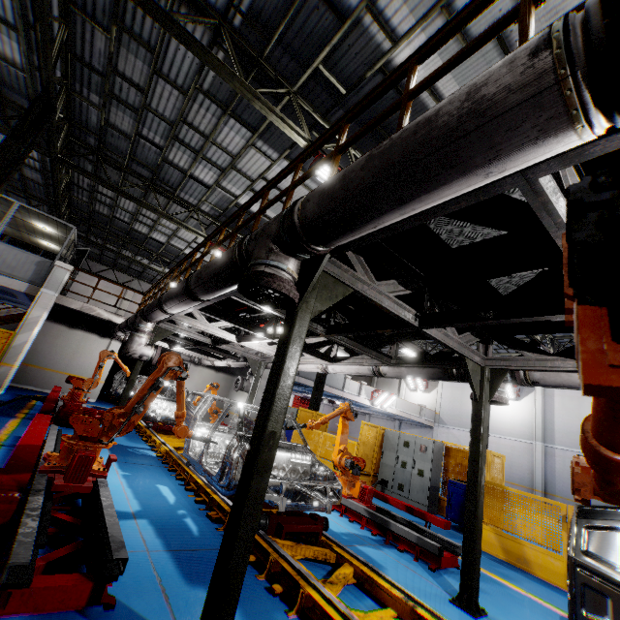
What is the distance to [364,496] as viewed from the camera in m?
7.04

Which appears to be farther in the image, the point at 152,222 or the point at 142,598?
the point at 152,222

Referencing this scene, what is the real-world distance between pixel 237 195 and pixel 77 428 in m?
9.85

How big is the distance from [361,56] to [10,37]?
9.26 metres

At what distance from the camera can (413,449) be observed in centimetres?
1080

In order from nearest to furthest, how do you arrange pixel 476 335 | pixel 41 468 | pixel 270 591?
pixel 270 591
pixel 41 468
pixel 476 335

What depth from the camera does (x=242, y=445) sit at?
5215 millimetres

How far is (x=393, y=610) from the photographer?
11.8ft

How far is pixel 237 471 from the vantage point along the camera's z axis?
5.02 metres

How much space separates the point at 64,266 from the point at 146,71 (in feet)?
29.4

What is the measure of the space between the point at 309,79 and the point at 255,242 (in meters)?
6.33

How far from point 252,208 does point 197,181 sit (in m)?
2.25

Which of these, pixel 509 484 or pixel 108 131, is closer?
pixel 108 131

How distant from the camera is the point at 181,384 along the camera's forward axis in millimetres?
5617

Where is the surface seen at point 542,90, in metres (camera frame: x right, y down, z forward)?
(0.92, -0.87, 1.23)

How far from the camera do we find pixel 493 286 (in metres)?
4.36

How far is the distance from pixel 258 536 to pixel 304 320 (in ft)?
10.9

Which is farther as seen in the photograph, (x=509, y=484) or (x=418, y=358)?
(x=509, y=484)

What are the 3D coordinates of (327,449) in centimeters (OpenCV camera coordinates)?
(71, 551, 1220)

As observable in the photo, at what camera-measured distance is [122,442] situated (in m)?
8.80

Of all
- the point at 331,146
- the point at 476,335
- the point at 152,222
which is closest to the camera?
the point at 476,335

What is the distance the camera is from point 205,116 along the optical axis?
29.5 feet

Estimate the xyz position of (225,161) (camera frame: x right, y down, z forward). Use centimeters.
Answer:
(-287, -503, 1049)
